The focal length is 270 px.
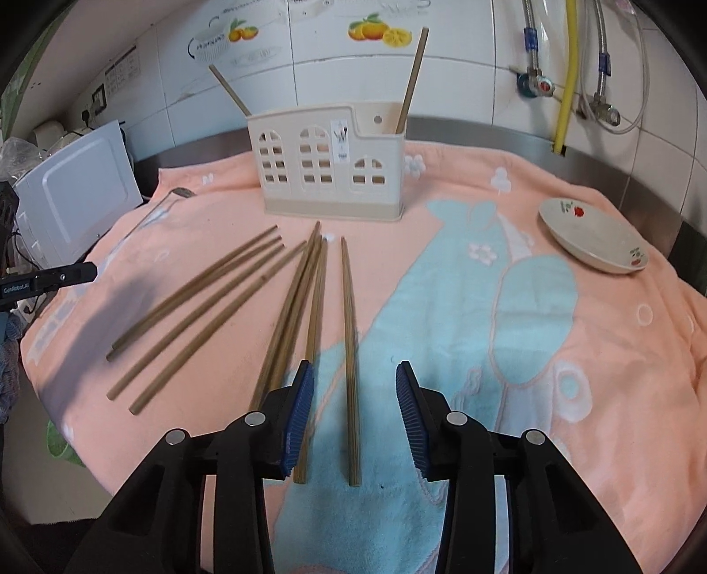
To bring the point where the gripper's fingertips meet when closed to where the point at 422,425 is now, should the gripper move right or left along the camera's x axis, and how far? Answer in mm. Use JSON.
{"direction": "right", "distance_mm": 21}

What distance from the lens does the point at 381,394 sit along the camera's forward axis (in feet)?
0.533

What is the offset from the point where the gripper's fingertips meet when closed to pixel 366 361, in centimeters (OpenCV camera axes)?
(0.8, 0.5, 5.2)

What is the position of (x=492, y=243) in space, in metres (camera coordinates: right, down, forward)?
(0.161, -0.065, 0.279)

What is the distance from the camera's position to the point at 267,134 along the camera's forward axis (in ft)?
0.896

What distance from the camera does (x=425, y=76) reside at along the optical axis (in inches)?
12.02

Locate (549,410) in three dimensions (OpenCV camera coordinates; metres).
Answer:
(0.132, 0.074, 0.136)

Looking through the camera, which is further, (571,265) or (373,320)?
(571,265)

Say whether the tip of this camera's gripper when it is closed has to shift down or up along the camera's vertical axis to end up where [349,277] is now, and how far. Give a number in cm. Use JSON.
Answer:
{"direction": "up", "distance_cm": 5.7}

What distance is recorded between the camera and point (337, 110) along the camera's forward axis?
0.763 feet

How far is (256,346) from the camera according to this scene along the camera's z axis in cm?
19.4

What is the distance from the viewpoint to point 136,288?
0.258m

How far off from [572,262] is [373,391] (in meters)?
0.284

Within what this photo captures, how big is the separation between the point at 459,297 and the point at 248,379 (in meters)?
0.178

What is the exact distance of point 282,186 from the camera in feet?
1.057

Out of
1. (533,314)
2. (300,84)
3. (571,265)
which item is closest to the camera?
(533,314)

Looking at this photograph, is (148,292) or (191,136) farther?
(191,136)

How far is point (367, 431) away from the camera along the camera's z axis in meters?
0.146

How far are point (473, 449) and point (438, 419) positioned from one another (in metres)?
0.019

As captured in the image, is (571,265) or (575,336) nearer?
(575,336)

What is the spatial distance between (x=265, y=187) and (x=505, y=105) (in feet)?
1.307

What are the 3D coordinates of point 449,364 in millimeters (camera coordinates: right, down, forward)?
(66, 43, 174)

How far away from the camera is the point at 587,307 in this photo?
19.4cm

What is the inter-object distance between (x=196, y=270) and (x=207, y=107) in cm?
39.9

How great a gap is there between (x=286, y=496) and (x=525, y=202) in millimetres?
465

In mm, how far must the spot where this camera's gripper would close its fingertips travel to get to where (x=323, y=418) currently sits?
47

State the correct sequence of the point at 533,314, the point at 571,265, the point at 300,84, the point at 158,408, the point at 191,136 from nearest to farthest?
the point at 158,408 → the point at 533,314 → the point at 571,265 → the point at 300,84 → the point at 191,136
